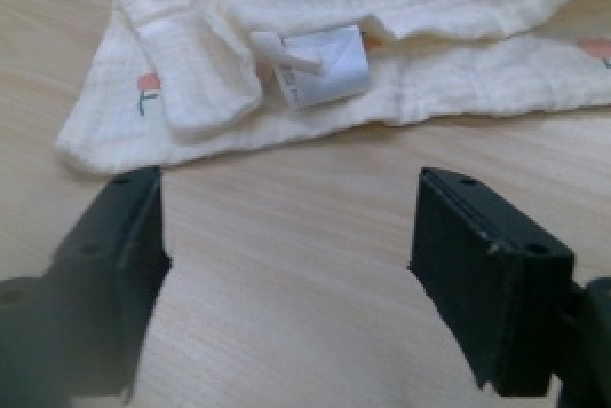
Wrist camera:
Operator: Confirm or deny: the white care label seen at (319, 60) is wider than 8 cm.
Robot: no
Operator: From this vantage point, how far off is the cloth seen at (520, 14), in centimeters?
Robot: ~21.4 cm
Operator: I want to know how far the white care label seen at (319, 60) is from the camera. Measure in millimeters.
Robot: ~182 mm
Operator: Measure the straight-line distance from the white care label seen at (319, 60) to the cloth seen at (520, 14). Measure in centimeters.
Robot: ~10.1 cm
